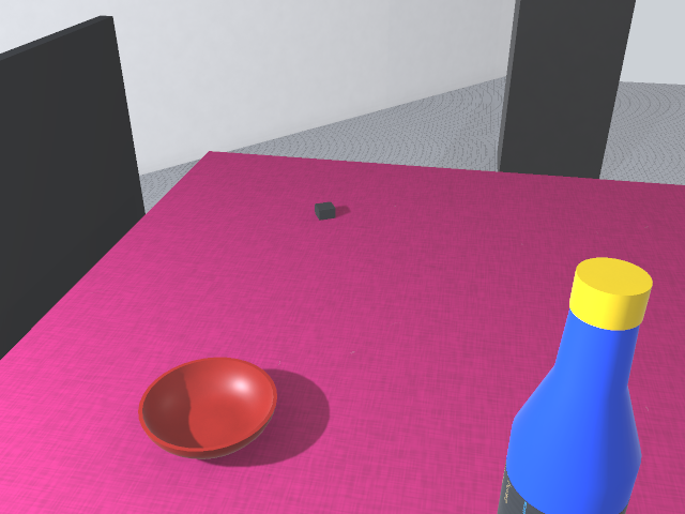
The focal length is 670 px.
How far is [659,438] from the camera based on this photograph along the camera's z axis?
515mm

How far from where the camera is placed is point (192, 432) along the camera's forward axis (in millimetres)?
515

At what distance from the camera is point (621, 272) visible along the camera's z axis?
0.924 ft

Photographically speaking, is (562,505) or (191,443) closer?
(562,505)

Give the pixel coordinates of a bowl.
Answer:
(208,407)

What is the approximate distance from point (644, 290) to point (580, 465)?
0.086 m

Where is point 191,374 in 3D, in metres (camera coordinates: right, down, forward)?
(-0.123, 0.095, 0.549)

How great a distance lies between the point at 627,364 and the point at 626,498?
7.3 cm

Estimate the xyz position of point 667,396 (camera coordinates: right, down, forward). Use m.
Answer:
(0.267, 0.115, 0.555)

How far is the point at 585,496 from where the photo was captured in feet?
0.994

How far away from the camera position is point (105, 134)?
981mm

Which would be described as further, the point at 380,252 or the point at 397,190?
the point at 397,190

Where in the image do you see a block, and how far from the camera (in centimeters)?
[324, 211], 82.8 centimeters

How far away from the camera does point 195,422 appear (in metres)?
0.524

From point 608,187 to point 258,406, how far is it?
0.612m

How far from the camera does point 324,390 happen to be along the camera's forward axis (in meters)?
0.562

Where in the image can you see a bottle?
[582,404]

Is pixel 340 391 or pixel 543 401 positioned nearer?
pixel 543 401

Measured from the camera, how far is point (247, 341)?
62.1 cm

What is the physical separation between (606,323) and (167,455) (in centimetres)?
34.9
